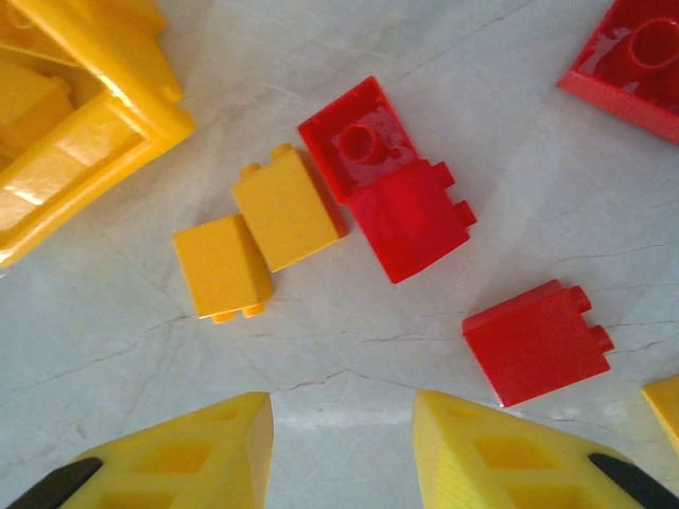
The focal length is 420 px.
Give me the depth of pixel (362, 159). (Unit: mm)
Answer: It's 142 millimetres away.
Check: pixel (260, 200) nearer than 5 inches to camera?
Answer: no
